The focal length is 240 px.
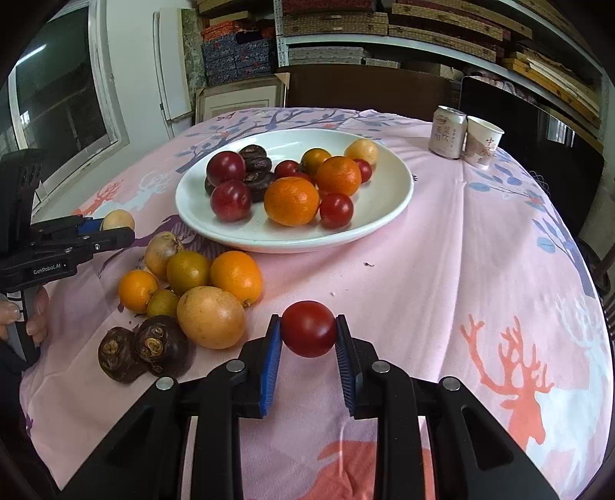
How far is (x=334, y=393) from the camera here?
0.12 meters

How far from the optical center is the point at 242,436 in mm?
101

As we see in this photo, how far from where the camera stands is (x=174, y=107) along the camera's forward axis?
1.08 meters

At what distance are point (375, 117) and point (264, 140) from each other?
0.33m

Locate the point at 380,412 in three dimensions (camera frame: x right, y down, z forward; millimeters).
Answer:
(22, 47, 61)

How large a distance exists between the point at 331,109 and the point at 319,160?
1.382 ft

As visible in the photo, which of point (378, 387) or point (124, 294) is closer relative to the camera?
point (378, 387)

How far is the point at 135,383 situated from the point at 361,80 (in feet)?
4.21

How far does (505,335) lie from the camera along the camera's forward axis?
0.12 m

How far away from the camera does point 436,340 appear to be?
0.437ft

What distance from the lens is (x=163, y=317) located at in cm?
13.2

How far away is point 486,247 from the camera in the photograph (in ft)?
0.60

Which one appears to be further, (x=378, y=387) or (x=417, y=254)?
(x=417, y=254)

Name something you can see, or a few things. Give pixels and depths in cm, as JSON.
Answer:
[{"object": "tomato", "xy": [308, 329], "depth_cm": 10.7}]

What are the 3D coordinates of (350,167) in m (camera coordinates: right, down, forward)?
(0.040, -0.091, 0.212)

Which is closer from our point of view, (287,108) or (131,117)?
(287,108)

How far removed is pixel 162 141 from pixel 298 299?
1.53 metres

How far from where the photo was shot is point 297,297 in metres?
0.17
